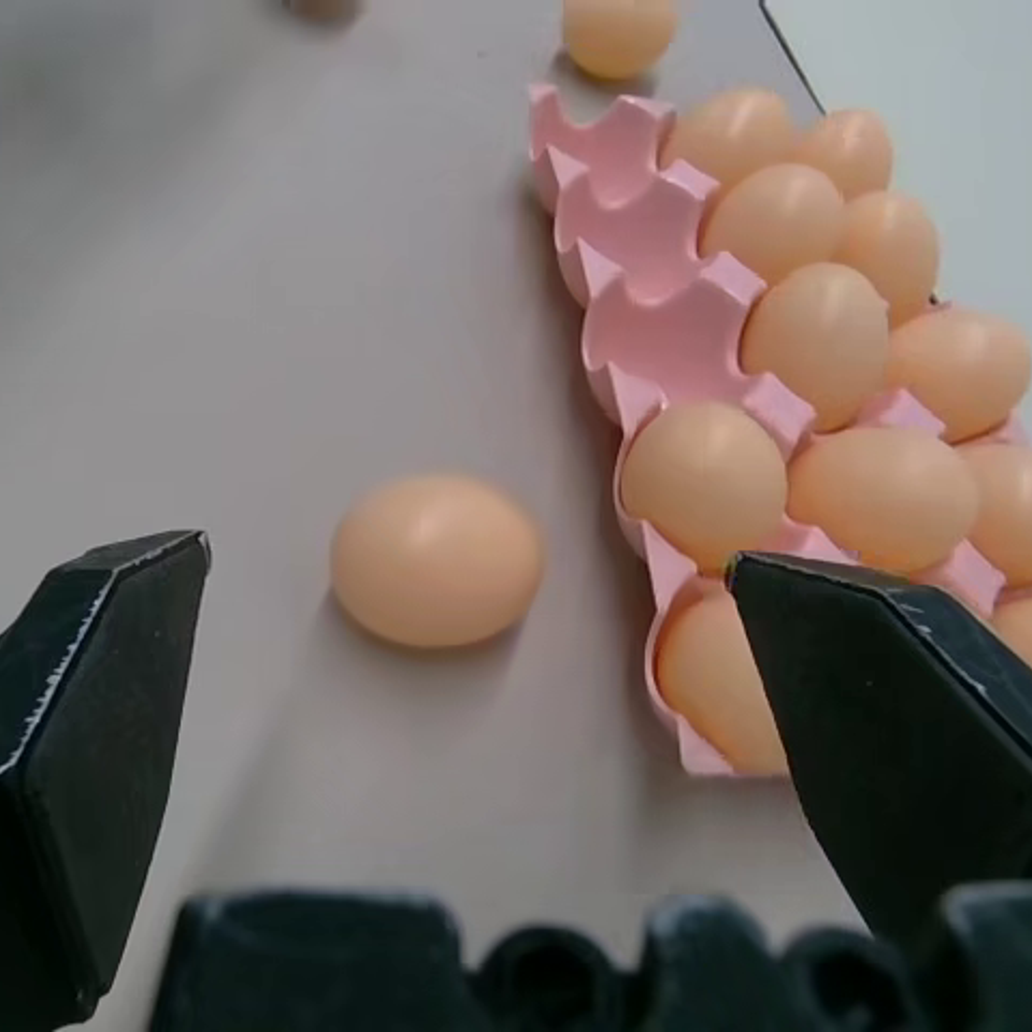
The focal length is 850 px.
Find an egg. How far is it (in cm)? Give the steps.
Location: (435, 553)
Edges: (332, 562), (542, 562)
Apparent size = 542 - 332 = 210 px
True size ~ 4.7 cm
Distance from the camera = focal length * true size / apparent size = 850 * 4.7 / 210 = 19.0 cm
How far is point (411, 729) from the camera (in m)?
0.186
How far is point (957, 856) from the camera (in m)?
0.065
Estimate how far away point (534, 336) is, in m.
0.264
